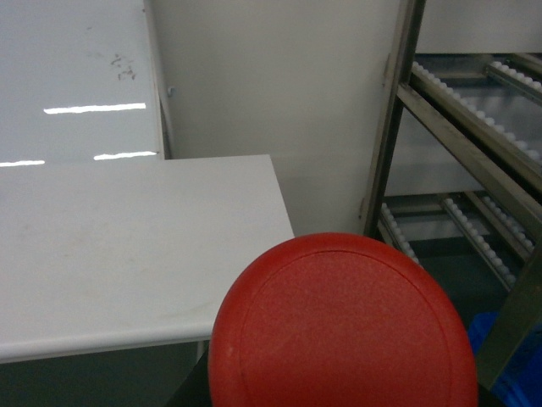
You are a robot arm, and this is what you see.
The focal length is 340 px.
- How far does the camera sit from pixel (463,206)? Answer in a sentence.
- Pixel (463,206) sits about 141.6 centimetres away.
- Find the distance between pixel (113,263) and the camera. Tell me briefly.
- Somewhere near 51.3 centimetres.
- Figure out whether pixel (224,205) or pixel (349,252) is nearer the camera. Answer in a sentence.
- I'd say pixel (349,252).
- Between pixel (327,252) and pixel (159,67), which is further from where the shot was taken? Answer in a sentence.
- It would be pixel (159,67).
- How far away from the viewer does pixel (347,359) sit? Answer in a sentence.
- The depth is 6.5 centimetres.
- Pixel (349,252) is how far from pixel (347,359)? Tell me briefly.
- Estimated: 2.1 centimetres.
